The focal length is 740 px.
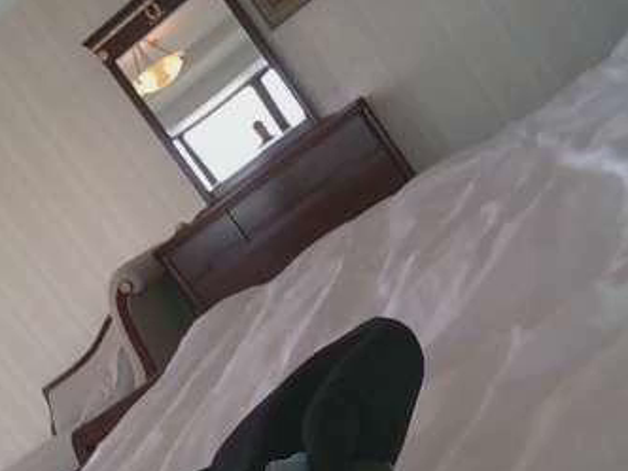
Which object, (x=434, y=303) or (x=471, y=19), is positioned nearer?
(x=434, y=303)

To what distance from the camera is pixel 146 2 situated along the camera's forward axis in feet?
11.668

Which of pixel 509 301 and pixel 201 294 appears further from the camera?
pixel 201 294

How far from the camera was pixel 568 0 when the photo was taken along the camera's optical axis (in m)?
3.448

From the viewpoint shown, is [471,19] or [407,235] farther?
[471,19]

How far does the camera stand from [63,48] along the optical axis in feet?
12.121

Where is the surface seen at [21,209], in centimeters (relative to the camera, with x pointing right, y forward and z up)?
(-152.8, 385.6, 13.4)

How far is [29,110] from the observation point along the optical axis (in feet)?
12.344

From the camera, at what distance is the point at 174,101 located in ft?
12.015

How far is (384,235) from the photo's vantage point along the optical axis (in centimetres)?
128.5

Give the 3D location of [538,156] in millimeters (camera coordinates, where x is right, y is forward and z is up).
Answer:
(325, 1101, 113)

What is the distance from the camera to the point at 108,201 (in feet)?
12.482

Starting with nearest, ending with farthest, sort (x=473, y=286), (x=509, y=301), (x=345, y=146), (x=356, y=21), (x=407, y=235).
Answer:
(x=509, y=301)
(x=473, y=286)
(x=407, y=235)
(x=345, y=146)
(x=356, y=21)

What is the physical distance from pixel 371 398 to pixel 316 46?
11.408 feet

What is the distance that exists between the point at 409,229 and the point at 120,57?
2.808m

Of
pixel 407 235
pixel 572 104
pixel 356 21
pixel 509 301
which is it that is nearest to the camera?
pixel 509 301

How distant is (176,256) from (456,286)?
8.961 feet

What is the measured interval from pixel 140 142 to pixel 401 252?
2.903m

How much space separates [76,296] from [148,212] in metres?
0.617

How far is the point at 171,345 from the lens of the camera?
3.347 metres

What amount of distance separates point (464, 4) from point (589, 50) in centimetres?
59.9

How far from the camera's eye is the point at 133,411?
1206 millimetres

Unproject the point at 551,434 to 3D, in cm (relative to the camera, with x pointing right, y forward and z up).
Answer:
(13.0, 40.1, -10.9)
